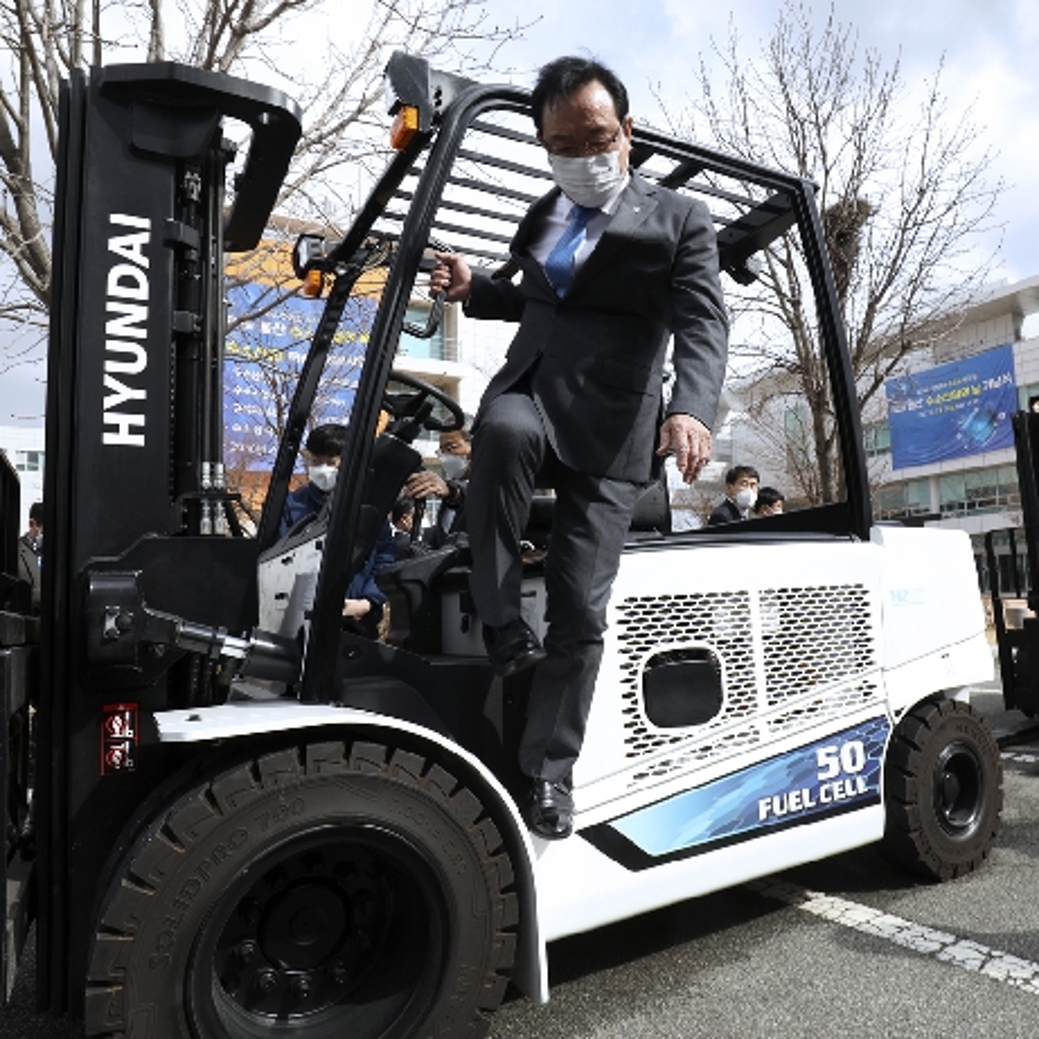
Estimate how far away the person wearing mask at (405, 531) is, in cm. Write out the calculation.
Endpoints: (403, 496), (404, 558)
Actual span ≈ 27.9 cm
Span in pixels = sqrt((404 - 403)^2 + (558 - 496)^2) = 62 px
Focal length ≈ 950 px
Distance = focal length * actual span / span in pixels = 950 * 27.9 / 62 = 427.5 cm
